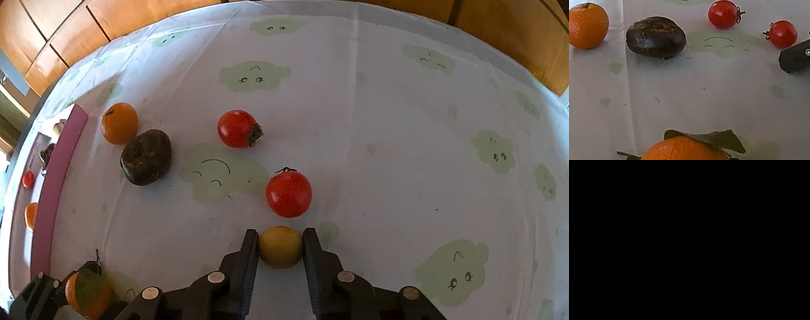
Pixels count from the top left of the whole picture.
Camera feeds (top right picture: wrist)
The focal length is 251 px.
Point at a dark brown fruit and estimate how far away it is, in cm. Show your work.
Pixel: (655, 38)
Edges: (626, 32), (686, 41)
Size in pixels = √((686 − 626)² + (41 − 32)²) = 61 px
Real size ≈ 4.5 cm
Distance from the camera = focal length × real size / size in pixels = 251 × 4.5 / 61 = 18.5 cm
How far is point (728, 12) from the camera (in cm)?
21.4
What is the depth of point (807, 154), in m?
0.13
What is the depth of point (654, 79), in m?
0.17
